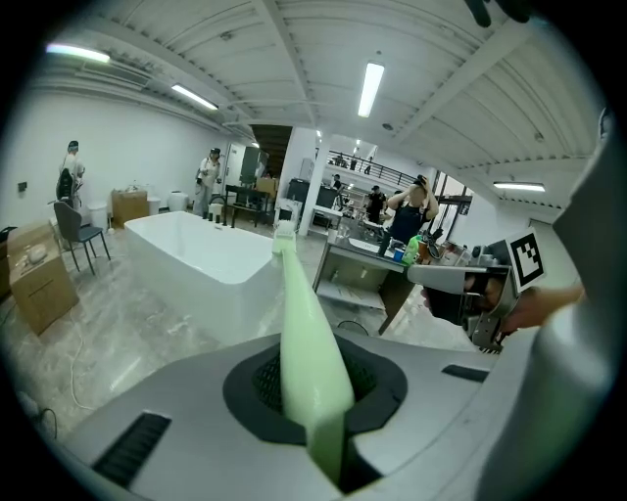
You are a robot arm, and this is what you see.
Question: What is the distance between the camera and the spot at pixel [397, 208]? Roughly is fine.
Answer: About 5 feet.

Question: The spot at pixel [230, 150] — depth? Roughly is fine.
Answer: About 14 feet.

Question: Which has the larger depth value, the spot at pixel [310, 263] or the spot at pixel [325, 161]?
Answer: The spot at pixel [325, 161].

Question: Tell me the distance between the camera and the spot at pixel [191, 165]. Roughly is fine.
Answer: About 10 feet.

Question: Compute the depth difference, the spot at pixel [306, 259] minus the spot at pixel [337, 301]. Roughly is fine.
Answer: About 3 feet.

Question: Not the pixel distance, the real one: how far is the spot at pixel [325, 161] from the spot at pixel [306, 259]? Roughly is fine.
Answer: About 8 feet.

